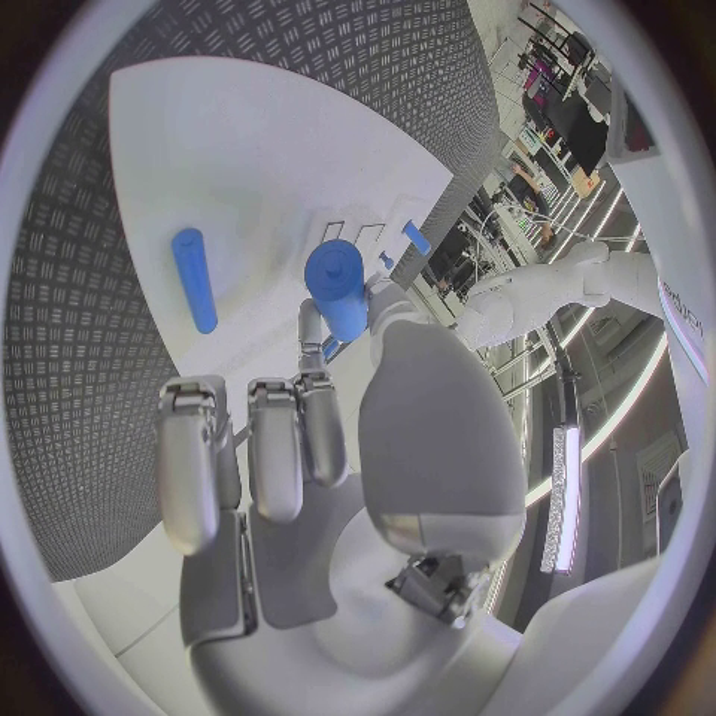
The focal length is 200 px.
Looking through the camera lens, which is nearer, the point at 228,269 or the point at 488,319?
the point at 228,269

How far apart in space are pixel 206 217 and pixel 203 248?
1.5 centimetres

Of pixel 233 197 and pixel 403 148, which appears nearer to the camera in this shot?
pixel 233 197

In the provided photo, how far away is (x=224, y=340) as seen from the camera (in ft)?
0.47

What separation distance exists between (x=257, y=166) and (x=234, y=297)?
7.2 cm

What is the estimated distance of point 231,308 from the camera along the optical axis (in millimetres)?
125

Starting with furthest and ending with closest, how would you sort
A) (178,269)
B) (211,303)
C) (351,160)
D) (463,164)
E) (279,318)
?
1. (463,164)
2. (279,318)
3. (351,160)
4. (211,303)
5. (178,269)

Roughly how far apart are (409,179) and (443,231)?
0.42 m

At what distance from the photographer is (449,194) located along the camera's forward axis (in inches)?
12.36

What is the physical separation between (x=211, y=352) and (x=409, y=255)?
414 mm

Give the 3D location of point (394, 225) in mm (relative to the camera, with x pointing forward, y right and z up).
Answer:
(231, 55, 134)

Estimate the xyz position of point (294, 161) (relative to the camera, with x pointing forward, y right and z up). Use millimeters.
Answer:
(84, -30, 83)

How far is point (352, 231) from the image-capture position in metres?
0.15

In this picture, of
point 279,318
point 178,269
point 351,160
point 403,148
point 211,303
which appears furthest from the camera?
point 279,318

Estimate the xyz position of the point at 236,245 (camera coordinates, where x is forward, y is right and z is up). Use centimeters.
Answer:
(9.5, -6.4, 5.0)

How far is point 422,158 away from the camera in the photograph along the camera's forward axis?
16.3 centimetres

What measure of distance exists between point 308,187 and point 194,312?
8.7 cm

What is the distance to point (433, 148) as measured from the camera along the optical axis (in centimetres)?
16.5

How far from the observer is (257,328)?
6.67 inches

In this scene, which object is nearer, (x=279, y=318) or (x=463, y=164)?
(x=279, y=318)

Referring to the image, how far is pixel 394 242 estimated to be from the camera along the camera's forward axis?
0.27 m

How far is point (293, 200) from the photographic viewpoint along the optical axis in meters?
0.10

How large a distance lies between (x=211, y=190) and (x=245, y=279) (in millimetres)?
58
